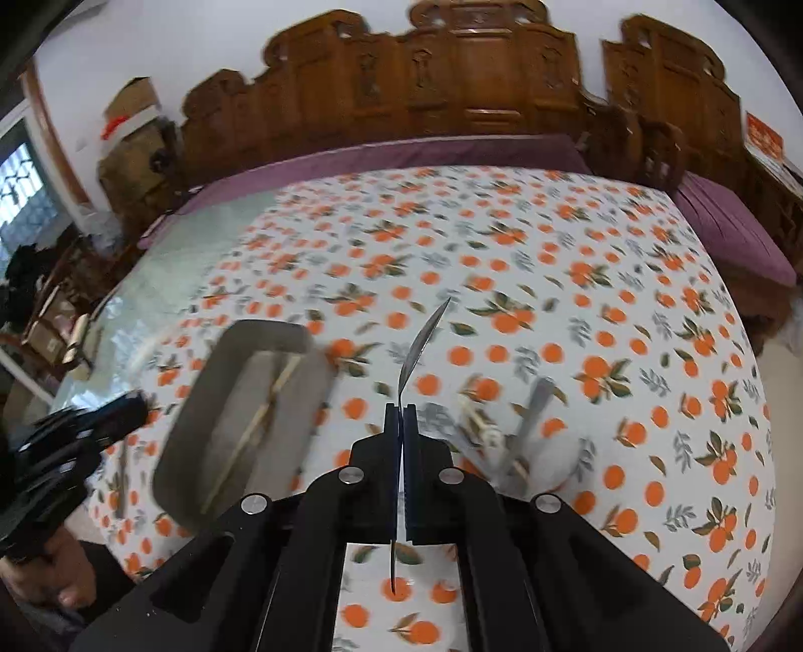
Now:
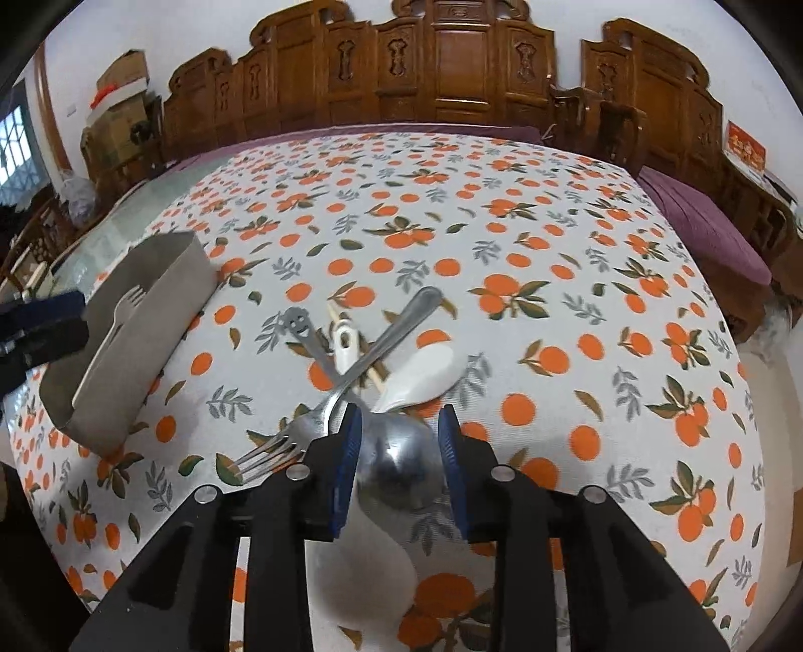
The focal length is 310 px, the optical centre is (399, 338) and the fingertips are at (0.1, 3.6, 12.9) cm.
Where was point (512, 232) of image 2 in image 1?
[595, 305]
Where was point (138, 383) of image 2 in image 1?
[278, 483]
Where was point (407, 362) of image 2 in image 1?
[541, 453]
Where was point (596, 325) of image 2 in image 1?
[663, 397]
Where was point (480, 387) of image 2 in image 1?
[589, 464]
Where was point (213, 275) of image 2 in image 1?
[323, 359]
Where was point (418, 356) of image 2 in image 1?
[547, 446]
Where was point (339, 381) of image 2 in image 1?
[494, 475]
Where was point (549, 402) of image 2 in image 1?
[633, 468]
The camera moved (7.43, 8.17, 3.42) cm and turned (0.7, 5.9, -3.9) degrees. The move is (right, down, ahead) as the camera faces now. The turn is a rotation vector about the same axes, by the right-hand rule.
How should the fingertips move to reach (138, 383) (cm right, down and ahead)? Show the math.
Same point in image 1: (278, 483)
Lens distortion: too large to triangulate
Depth ≈ 17.2 cm
Right of the camera ≈ -19.9 cm
Down from the camera ≈ 3.4 cm
Offset = (right, down, depth) − fingertips = (-19.9, 3.4, 17.2) − (0.1, 3.6, 12.9) = (-20.0, -0.2, 4.3) cm
Between the fingers? no
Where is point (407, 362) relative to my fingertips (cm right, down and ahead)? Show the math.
Same point in image 1: (541, 453)
Lens distortion: too large to triangulate
Depth ≈ 17.0 cm
Right of the camera = (x − centre x) × depth ÷ focal length = (407 − 399) × 17.0 ÷ 310 = 0.4 cm
Down from the camera = (y − centre y) × depth ÷ focal length = (362 − 338) × 17.0 ÷ 310 = 1.3 cm
Offset = (right, down, depth) − fingertips = (0.4, 1.3, 17.0) − (0.1, 3.6, 12.9) = (0.3, -2.3, 4.1) cm
Between the fingers? no
